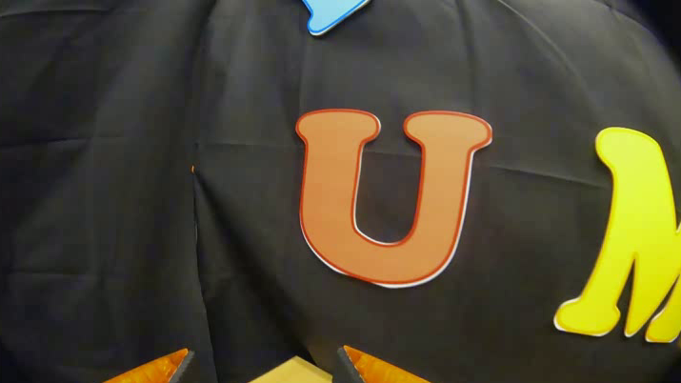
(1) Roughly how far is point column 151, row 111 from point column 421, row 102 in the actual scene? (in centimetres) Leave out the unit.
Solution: 52.3
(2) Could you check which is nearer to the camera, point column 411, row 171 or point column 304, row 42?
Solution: point column 411, row 171
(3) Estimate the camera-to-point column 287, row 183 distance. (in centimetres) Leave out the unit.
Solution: 53.0
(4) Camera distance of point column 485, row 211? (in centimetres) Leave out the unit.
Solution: 37.5
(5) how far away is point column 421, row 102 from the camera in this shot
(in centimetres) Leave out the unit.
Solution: 42.4
